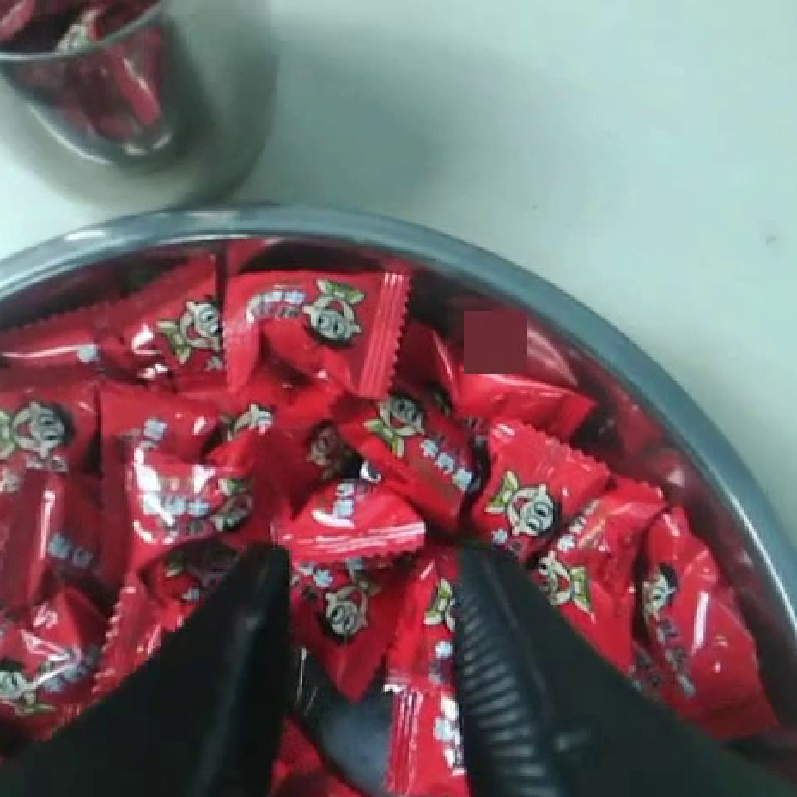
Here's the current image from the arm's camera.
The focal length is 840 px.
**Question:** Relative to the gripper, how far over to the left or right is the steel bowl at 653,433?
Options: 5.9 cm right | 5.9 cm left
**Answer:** 5.9 cm right

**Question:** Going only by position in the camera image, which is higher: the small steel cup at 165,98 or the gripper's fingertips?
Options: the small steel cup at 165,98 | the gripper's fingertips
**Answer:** the small steel cup at 165,98

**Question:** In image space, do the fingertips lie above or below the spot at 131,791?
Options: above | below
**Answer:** above

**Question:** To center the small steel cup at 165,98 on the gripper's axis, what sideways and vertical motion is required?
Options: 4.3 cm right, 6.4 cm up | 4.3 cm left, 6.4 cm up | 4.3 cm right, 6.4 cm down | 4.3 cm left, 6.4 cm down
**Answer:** 4.3 cm left, 6.4 cm up

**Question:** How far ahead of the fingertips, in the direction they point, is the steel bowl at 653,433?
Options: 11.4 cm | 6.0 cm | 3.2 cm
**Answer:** 6.0 cm

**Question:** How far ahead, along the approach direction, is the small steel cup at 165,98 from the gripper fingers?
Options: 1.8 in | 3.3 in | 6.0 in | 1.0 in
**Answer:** 3.3 in

